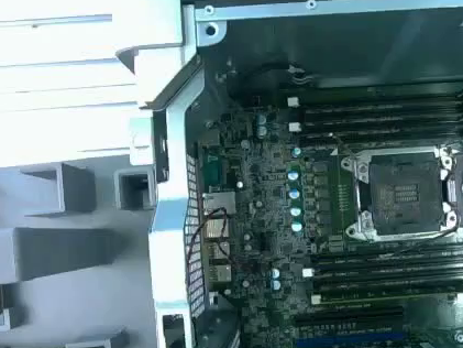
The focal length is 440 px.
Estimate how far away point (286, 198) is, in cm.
35.9
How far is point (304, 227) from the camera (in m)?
0.358
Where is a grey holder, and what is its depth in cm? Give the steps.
Position in the image: (73, 182)
Edge pixels: (56, 164), (62, 215)
Size in the image = √((62 - 56)² + (215 - 164)²) = 51 px
True size ≈ 3.9 cm
Depth = focal length × true size / size in the image = 440 × 3.9 / 51 = 33.6 cm
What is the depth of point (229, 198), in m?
0.329
